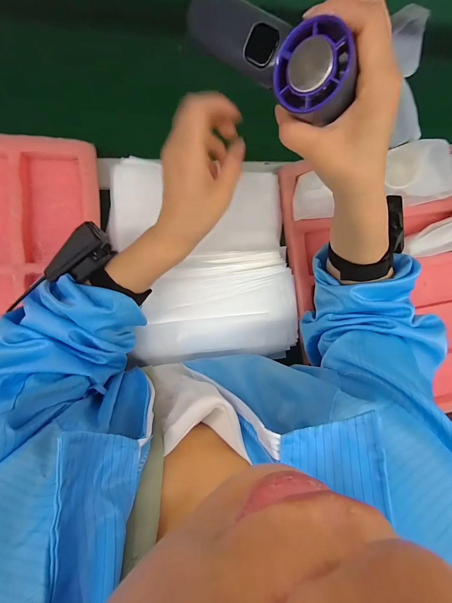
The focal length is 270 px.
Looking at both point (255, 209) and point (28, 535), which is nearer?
point (28, 535)

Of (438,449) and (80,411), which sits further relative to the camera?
(80,411)

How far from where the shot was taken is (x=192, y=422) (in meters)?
0.231

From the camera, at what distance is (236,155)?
266mm

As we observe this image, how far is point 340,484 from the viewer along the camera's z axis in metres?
0.174

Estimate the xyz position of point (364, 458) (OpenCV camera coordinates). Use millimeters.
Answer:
(90, 102, 177)

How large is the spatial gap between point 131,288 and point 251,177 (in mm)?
250

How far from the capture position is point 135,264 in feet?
0.955

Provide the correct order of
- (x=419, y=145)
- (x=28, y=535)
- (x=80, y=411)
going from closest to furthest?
(x=28, y=535) < (x=80, y=411) < (x=419, y=145)

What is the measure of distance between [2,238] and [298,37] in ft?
1.303

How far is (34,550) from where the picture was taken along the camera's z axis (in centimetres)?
13.4

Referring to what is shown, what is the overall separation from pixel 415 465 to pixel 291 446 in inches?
3.09

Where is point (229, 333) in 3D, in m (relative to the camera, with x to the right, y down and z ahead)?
(0.005, 0.049, 0.420)

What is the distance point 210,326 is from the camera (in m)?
0.412

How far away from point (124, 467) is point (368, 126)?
29.4cm

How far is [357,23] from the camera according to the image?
0.172m

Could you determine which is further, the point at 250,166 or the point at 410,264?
the point at 250,166

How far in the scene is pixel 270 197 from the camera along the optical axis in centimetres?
41.6

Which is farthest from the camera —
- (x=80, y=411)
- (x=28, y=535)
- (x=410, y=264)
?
(x=410, y=264)

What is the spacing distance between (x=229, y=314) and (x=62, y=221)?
26.7 centimetres

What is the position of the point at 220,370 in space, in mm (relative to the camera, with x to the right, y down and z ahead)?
(-7, 85, 338)

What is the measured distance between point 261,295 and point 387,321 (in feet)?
0.560

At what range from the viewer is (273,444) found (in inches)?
7.69
